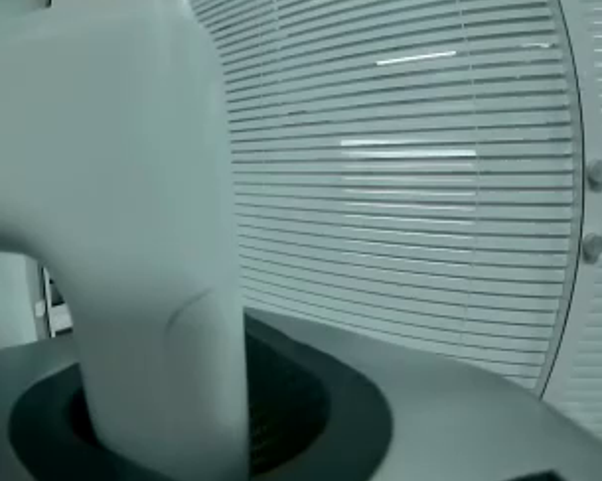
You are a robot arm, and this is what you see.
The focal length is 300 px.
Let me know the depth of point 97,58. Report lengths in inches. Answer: 1.9 inches, roughly.
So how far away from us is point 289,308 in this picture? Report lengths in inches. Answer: 26.3 inches, roughly.
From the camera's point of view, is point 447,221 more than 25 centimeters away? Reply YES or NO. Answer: YES
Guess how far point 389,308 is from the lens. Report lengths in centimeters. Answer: Estimated at 58.1 centimeters.
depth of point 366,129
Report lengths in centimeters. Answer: 52.5 centimeters or so.
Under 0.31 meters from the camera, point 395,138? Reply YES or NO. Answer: NO
